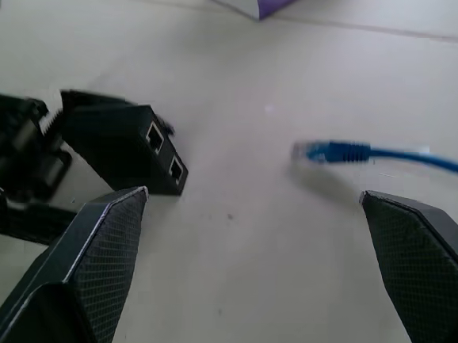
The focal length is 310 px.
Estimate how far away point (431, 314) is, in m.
0.067
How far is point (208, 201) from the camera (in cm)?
17.8
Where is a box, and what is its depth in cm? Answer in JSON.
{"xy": [127, 146], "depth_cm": 14.8}
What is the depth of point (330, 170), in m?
0.166
